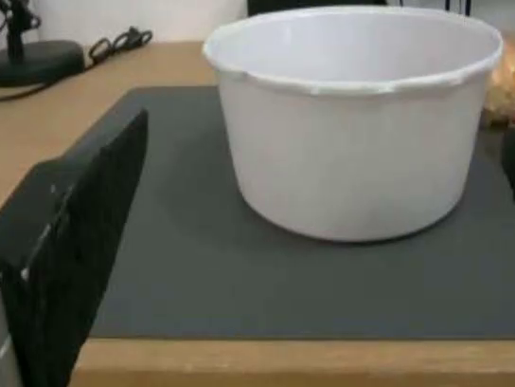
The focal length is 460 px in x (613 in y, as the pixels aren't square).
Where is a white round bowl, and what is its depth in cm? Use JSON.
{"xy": [352, 104], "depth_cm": 26.6}
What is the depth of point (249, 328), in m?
0.266
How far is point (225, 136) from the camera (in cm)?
47.9
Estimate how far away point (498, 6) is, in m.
2.936
